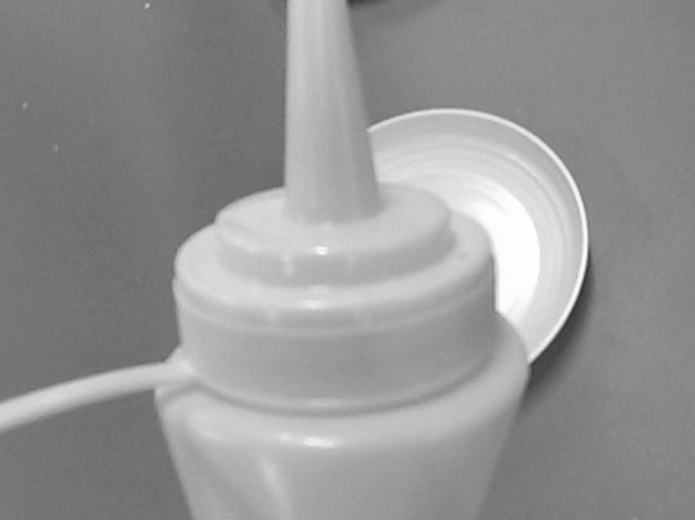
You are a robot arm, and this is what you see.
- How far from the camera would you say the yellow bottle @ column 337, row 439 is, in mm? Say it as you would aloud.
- Seventy-seven millimetres.
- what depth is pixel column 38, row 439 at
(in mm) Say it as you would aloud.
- Five hundred thirty-three millimetres.
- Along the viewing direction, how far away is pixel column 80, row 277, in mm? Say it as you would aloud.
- Five hundred eighty-one millimetres.
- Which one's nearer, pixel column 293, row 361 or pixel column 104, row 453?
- Pixel column 293, row 361.
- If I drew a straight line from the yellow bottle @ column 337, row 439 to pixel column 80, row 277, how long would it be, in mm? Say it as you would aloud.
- Five hundred thirty-seven millimetres.
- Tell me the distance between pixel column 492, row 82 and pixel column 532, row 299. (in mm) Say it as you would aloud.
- One hundred sixty-seven millimetres.
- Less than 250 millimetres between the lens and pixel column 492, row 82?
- No.
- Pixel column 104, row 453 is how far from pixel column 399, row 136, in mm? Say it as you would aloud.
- Two hundred seventy-nine millimetres.
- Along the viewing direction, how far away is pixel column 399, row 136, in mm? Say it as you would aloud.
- Five hundred seven millimetres.
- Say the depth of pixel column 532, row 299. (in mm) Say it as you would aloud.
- Four hundred forty millimetres.
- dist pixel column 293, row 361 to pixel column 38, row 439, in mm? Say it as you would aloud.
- Five hundred nine millimetres.
